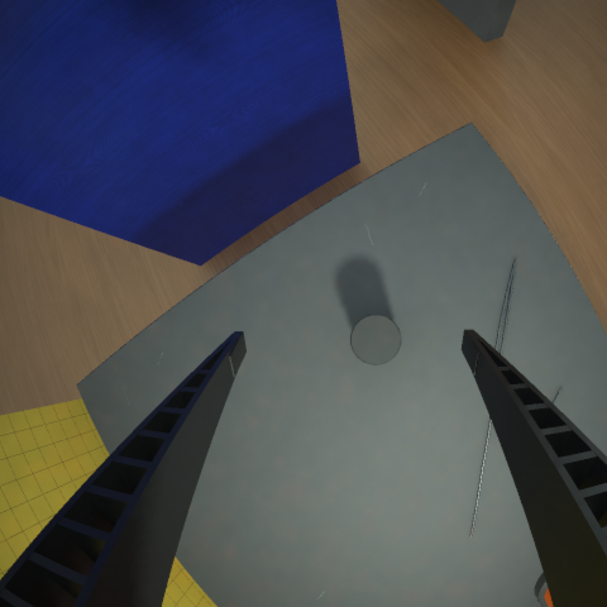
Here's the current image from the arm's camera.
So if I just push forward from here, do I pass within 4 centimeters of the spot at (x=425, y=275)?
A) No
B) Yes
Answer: A
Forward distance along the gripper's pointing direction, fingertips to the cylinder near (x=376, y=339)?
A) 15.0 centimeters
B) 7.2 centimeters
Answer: A
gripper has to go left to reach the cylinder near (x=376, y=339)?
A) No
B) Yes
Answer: A
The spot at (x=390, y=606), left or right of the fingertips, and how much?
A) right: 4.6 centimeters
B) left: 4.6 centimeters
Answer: A
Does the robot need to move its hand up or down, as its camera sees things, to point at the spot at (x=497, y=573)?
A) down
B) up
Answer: A
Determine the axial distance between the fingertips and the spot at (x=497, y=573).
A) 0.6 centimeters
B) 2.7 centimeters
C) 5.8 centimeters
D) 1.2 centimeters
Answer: C
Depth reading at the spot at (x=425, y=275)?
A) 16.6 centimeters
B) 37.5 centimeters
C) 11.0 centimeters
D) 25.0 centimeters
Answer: B
